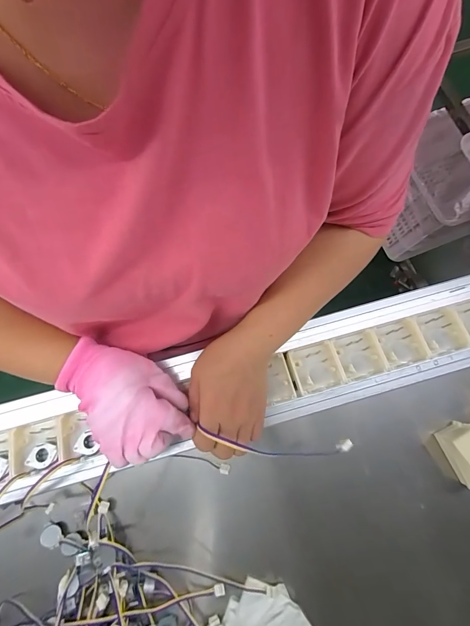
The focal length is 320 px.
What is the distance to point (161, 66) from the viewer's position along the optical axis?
151 mm

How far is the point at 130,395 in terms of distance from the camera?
287 millimetres

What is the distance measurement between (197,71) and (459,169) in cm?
156.9

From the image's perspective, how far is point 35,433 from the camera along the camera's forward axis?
34.8 cm

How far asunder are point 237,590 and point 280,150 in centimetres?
53.3

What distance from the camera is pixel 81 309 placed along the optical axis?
0.792 ft

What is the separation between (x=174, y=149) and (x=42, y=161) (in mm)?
72

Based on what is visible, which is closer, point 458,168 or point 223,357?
point 223,357

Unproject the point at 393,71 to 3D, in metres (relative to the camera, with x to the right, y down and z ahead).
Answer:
(0.091, -0.139, 0.177)

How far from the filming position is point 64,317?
0.813ft

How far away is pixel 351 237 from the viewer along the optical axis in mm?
305

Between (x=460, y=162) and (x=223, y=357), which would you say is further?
(x=460, y=162)

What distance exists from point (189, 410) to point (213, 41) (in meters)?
0.30

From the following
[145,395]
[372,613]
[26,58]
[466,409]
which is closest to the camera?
[26,58]

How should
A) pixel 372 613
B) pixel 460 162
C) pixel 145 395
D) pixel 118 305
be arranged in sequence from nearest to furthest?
1. pixel 118 305
2. pixel 145 395
3. pixel 460 162
4. pixel 372 613

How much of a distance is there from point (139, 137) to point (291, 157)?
0.09 m

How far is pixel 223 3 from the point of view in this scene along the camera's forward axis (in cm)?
13.9

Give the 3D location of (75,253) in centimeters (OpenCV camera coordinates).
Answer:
(-10.6, -4.0, 20.7)

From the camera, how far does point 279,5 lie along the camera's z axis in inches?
5.58

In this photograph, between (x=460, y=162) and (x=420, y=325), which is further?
(x=460, y=162)

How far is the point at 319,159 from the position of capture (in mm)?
200

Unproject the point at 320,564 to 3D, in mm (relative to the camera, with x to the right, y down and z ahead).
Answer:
(417, 1236, 1623)

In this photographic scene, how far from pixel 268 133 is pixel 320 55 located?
0.04m
